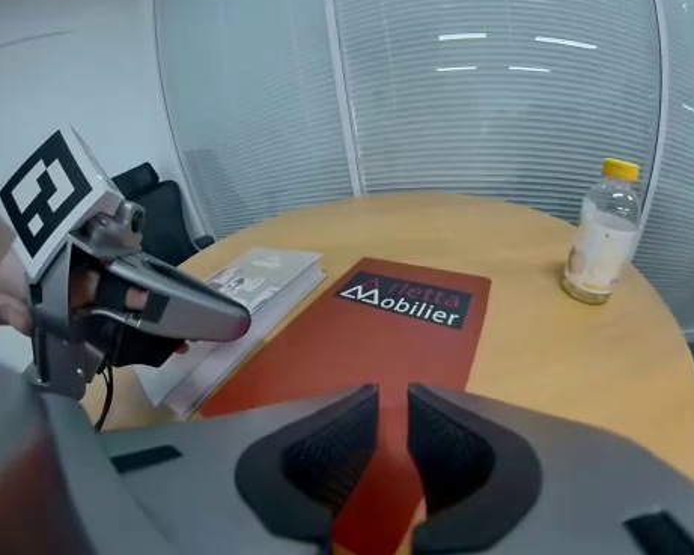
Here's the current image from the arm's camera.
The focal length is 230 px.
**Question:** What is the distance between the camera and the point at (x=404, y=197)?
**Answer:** Approximately 67.0 cm

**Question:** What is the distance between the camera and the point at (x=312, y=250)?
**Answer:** Approximately 45.6 cm

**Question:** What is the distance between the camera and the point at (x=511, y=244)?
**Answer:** Approximately 32.7 cm

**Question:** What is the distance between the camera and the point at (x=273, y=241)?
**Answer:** Approximately 55.0 cm

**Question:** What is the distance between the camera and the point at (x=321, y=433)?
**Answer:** Approximately 6.8 cm

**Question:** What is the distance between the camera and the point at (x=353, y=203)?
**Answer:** Approximately 70.0 cm

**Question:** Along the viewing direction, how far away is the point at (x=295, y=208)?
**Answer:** Approximately 98.5 cm

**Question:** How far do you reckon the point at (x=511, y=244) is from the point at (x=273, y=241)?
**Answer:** Approximately 51.5 cm

